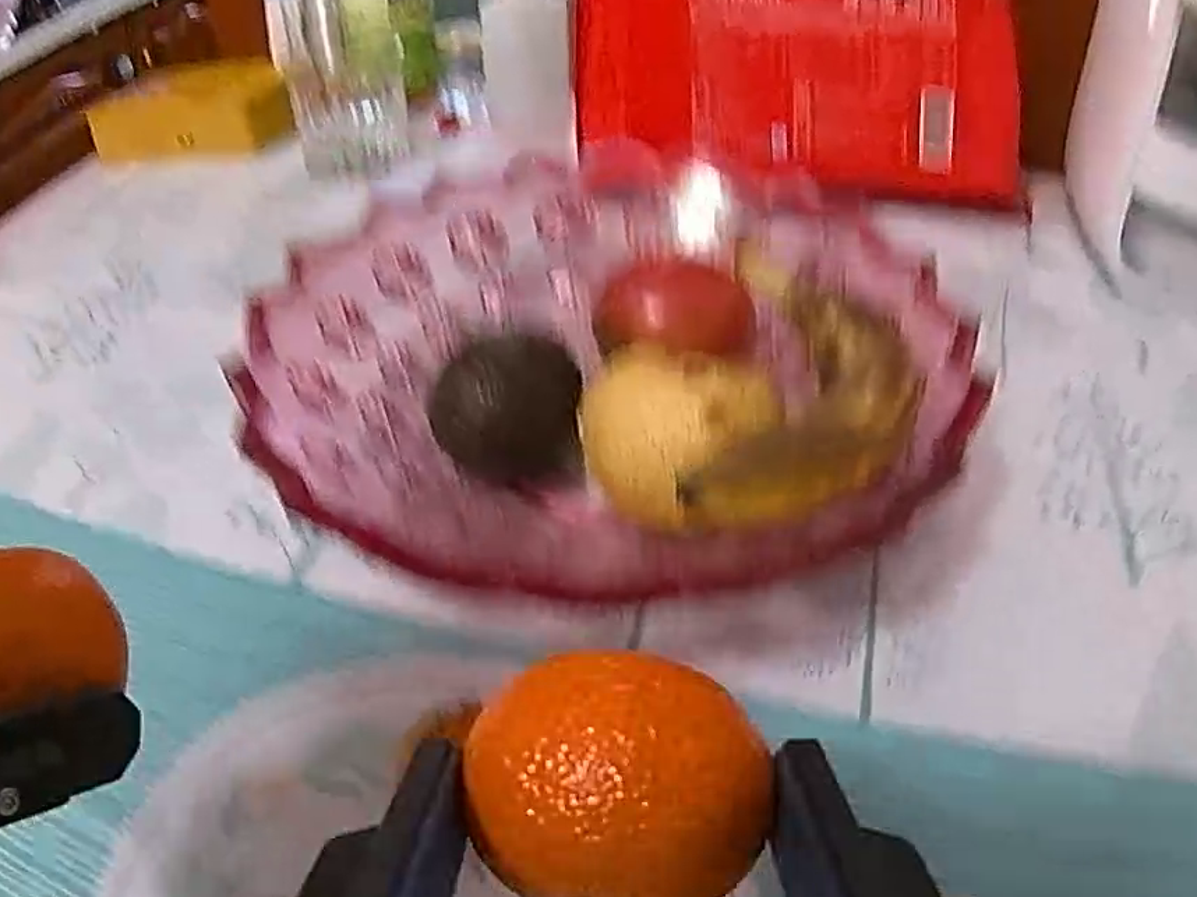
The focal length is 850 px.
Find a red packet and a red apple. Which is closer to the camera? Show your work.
Red packet: pixel (850, 71), depth: about 44.0 cm
Red apple: pixel (680, 304), depth: about 31.8 cm
Depths: 31.8 < 44.0
Answer: red apple
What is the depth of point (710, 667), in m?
0.28
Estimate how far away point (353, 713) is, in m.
0.27
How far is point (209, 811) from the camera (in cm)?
24.1
